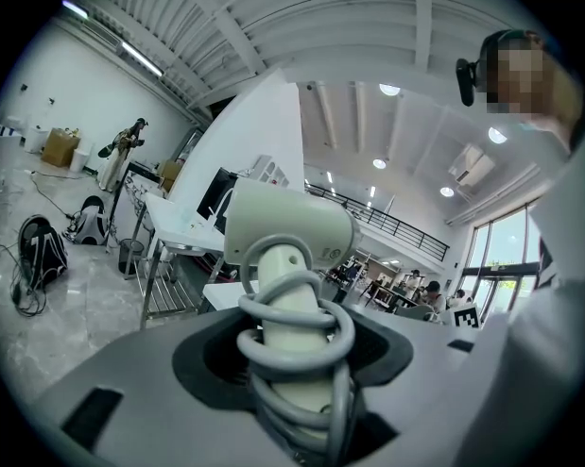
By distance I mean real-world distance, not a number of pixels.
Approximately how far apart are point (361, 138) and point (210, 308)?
307.73 inches

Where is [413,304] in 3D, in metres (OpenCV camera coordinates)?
(1.622, 0.951, 1.440)

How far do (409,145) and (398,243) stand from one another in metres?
4.26

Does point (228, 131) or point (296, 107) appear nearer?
point (228, 131)

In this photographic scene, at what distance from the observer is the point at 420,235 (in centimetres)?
507.3

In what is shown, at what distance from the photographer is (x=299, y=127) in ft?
10.38

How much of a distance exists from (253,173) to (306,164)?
7.19 metres

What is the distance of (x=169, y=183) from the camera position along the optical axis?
1.70 m

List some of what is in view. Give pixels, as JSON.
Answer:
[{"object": "white plastic hair dryer", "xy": [287, 227]}]

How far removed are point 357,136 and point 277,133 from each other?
5210mm

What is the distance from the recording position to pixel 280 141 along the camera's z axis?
2.87m

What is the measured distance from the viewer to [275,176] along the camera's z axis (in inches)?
117.27

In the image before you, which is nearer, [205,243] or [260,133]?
[205,243]

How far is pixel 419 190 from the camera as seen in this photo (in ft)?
18.22

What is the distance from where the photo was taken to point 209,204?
146.4 centimetres

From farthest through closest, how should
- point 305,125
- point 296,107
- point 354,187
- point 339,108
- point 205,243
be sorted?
point 354,187 → point 305,125 → point 339,108 → point 296,107 → point 205,243

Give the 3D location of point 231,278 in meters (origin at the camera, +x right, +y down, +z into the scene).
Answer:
(-0.618, 0.455, 1.334)

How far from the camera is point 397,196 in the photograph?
20.413 ft
